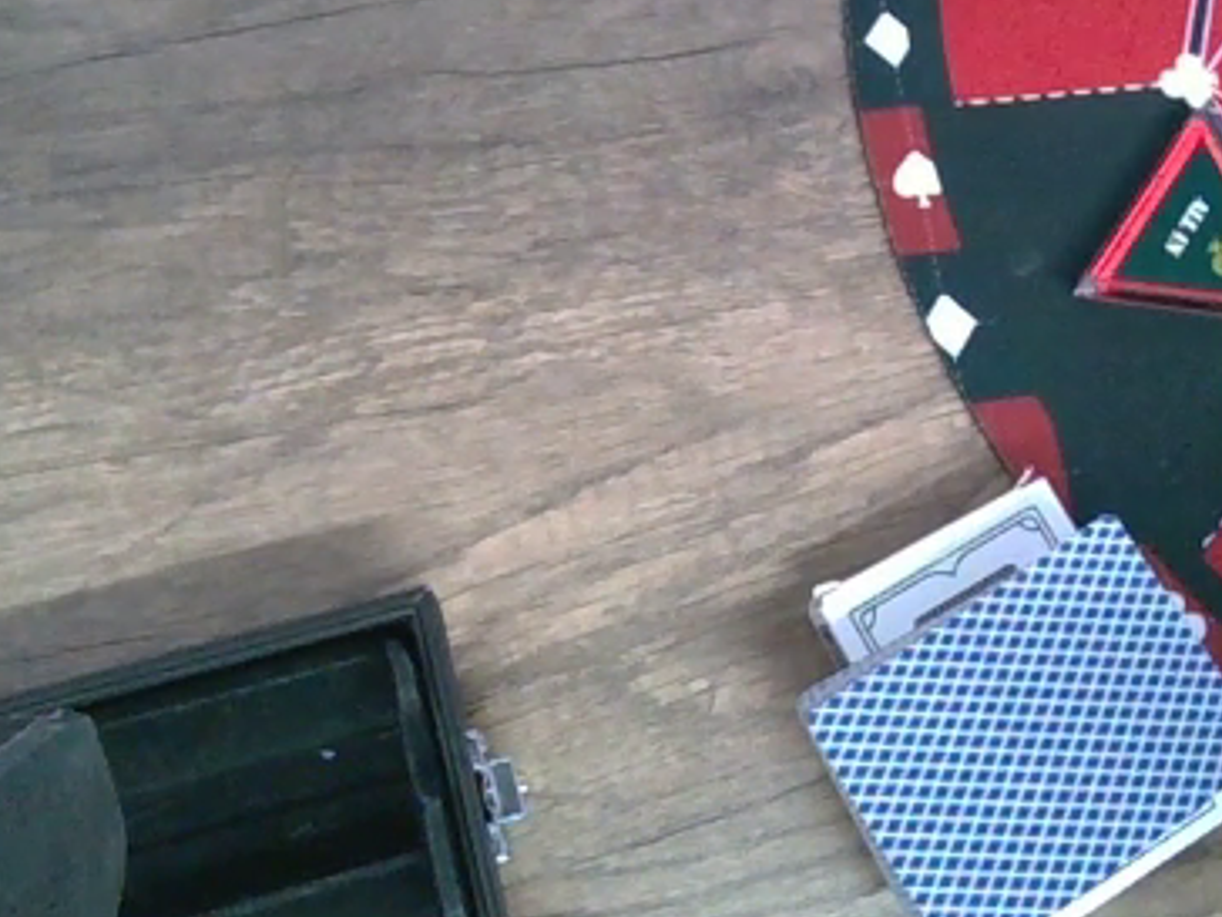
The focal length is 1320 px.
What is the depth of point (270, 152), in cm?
34.6
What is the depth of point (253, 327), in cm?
33.3
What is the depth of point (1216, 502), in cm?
34.2
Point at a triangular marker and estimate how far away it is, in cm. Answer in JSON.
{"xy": [1196, 243], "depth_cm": 35.8}
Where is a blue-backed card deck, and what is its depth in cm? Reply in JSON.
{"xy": [1025, 757], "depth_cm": 28.4}
